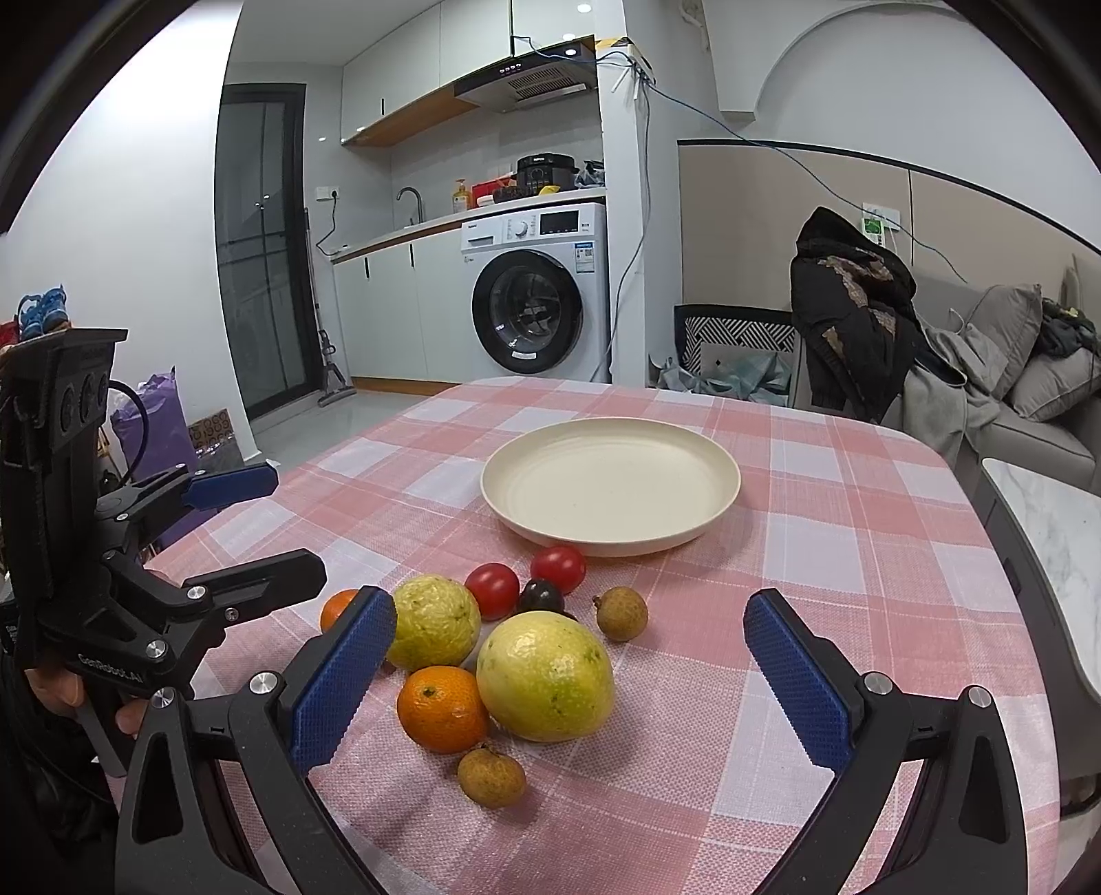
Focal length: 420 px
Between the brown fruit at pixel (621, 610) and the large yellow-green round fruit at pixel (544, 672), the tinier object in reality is the brown fruit.
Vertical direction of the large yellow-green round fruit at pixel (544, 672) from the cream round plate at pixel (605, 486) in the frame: down
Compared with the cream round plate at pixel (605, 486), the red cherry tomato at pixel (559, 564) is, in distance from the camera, closer.
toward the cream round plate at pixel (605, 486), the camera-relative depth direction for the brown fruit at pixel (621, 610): farther
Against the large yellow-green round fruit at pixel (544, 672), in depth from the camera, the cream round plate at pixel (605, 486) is farther.
